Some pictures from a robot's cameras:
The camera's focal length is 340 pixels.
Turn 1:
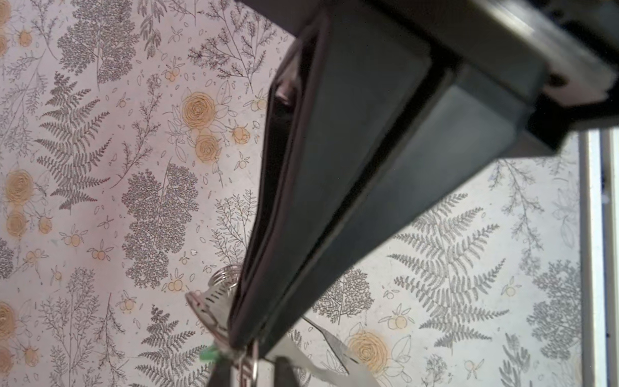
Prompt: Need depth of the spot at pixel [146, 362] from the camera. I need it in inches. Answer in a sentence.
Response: The distance from the camera to the spot at pixel [146, 362] is 13.7 in.

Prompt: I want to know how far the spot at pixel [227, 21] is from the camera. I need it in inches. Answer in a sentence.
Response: The camera is separated from the spot at pixel [227, 21] by 14.4 in.

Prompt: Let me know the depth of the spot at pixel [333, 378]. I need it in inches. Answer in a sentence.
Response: Looking through the camera, the spot at pixel [333, 378] is about 13.7 in away.

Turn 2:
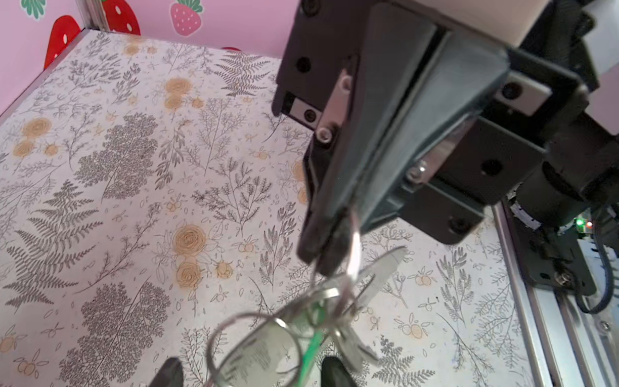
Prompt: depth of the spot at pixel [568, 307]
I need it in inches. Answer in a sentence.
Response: Measured from the camera, the spot at pixel [568, 307] is 16.8 in away.

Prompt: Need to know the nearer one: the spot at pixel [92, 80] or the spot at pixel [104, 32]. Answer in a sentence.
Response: Of the spot at pixel [92, 80] and the spot at pixel [104, 32], the shallower in depth is the spot at pixel [92, 80].

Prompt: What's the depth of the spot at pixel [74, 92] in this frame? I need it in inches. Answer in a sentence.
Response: Looking through the camera, the spot at pixel [74, 92] is about 19.6 in away.

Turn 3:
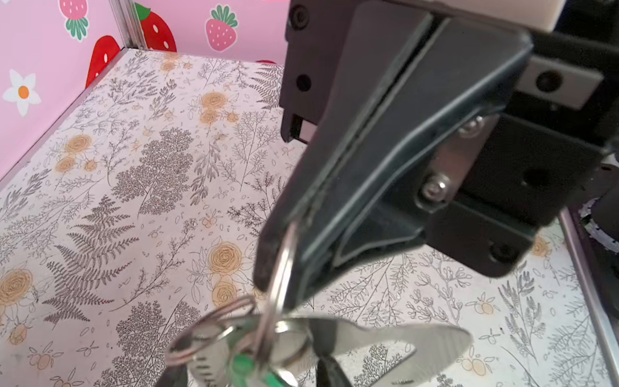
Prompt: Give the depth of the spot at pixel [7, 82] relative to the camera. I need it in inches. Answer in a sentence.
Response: In camera coordinates, the spot at pixel [7, 82] has a depth of 16.7 in.

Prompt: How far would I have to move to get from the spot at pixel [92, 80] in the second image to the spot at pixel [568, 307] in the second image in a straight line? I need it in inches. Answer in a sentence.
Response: The distance from the spot at pixel [92, 80] in the second image to the spot at pixel [568, 307] in the second image is 28.1 in.

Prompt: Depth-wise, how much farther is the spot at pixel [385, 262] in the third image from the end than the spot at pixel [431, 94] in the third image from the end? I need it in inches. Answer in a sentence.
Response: The camera's distance to the spot at pixel [385, 262] in the third image from the end is greater than its distance to the spot at pixel [431, 94] in the third image from the end by 11.1 in.

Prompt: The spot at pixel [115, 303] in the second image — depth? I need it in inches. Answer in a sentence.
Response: The spot at pixel [115, 303] in the second image appears at a camera distance of 13.2 in.

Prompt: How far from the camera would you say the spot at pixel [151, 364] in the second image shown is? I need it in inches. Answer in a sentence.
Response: Seen from the camera, the spot at pixel [151, 364] in the second image shown lies at a depth of 12.3 in.

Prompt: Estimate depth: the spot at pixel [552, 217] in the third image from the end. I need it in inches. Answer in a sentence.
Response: From where the picture was taken, the spot at pixel [552, 217] in the third image from the end is about 14.0 in away.

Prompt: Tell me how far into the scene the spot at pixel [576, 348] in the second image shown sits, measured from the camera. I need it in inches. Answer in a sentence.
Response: The photo places the spot at pixel [576, 348] in the second image shown at a depth of 15.9 in.

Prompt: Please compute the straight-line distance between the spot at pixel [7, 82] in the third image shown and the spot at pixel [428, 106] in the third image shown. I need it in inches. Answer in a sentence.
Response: The 3D distance between the spot at pixel [7, 82] in the third image shown and the spot at pixel [428, 106] in the third image shown comes to 23.5 in.

